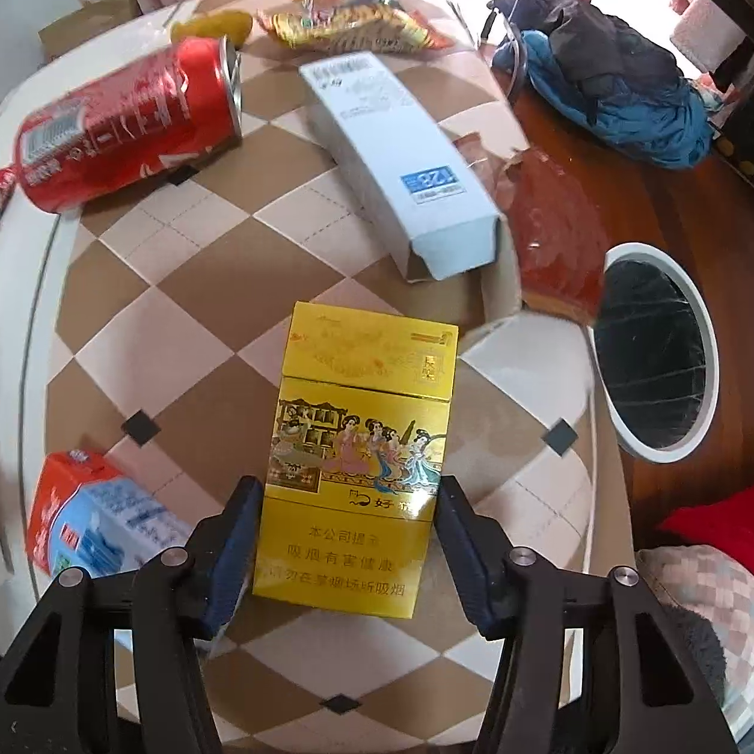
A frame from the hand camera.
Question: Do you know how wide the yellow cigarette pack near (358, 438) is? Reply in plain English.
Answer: The width of the yellow cigarette pack near (358, 438) is 53 millimeters.

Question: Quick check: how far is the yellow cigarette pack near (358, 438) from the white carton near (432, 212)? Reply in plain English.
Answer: The yellow cigarette pack near (358, 438) and the white carton near (432, 212) are 77 millimeters apart.

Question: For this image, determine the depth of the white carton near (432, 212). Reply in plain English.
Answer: Seen from the camera, the white carton near (432, 212) lies at a depth of 112 millimeters.

